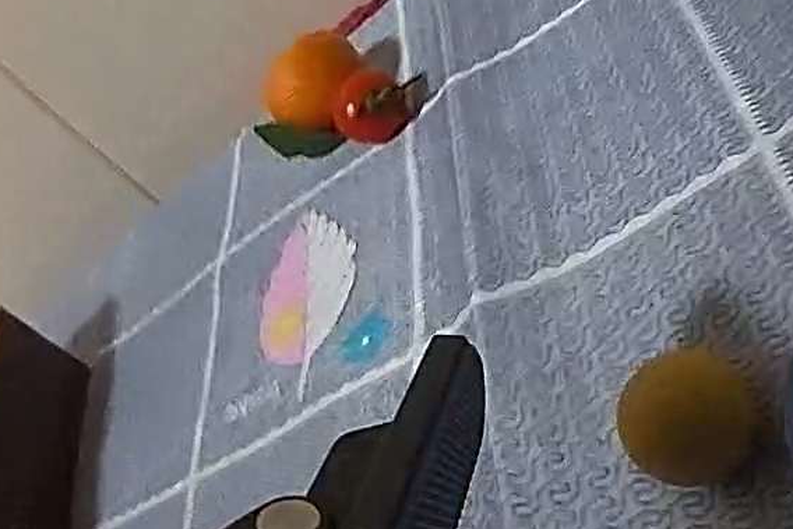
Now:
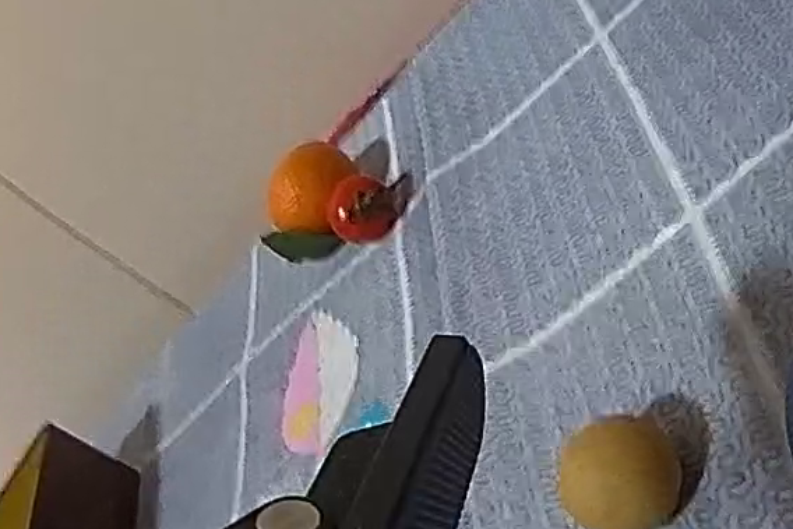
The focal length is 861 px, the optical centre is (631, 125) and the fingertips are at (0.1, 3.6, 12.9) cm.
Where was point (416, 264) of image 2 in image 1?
[430, 170]
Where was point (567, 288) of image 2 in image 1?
[612, 210]
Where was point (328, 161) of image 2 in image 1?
[337, 54]
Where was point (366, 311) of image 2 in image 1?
[367, 215]
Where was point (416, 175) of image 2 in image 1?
[433, 76]
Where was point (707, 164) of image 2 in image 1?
[779, 94]
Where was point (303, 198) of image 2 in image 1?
[305, 90]
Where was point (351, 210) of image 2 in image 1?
[360, 107]
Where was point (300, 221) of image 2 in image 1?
[300, 114]
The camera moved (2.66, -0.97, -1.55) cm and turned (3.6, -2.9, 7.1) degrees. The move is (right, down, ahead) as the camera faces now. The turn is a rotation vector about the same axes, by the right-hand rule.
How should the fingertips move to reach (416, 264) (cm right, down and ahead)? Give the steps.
Match in image 1: (430, 170)
Lens distortion: small
Without the rotation = (430, 170) rotated by (-3.6, 2.9, -7.1) degrees = (485, 245)
Disparity in x = 485 - 416 = 69 px
Pixels from centre = 485 - 631 = -146 px
Depth = (focal length × move right - pixels from centre × move ahead) / disparity = (861 × 2.66 - (-146) × (-1.55)) / 69 = (2290.26 - 226.3) / 69 = 2063.96 / 69 = 29.9 cm
Right of the camera ≈ -7.7 cm
Down from the camera ≈ 5.0 cm
Offset = (right, down, depth) - fingertips = (-7.7, 5.0, 29.9) - (0.1, 3.6, 12.9) = (-7.8, 1.4, 17.0) cm
Would the fingertips close on that exact spot? no
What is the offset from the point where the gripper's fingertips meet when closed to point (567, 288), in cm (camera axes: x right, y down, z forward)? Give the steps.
Match in image 1: (612, 210)
Lens distortion: small
Without the rotation = (612, 210) rotated by (-3.6, 2.9, -7.1) degrees = (670, 264)
Disparity in x = 670 - 567 = 103 px
Pixels from centre = 670 - 631 = 39 px
Depth = (focal length × move right - pixels from centre × move ahead) / disparity = (861 × 2.66 - 39 × (-1.55)) / 103 = (2290.26 - (-60.45)) / 103 = 2350.71 / 103 = 22.8 cm
Right of the camera = (x - centre x) × depth / focal length = (567 - 631) × 22.8 / 861 = -1.7 cm
Down from the camera = (y - centre y) × depth / focal length = (288 - 125) × 22.8 / 861 = 4.3 cm
Offset = (right, down, depth) - fingertips = (-1.7, 4.3, 22.8) - (0.1, 3.6, 12.9) = (-1.8, 0.7, 9.9) cm
Would the fingertips close on that exact spot? no
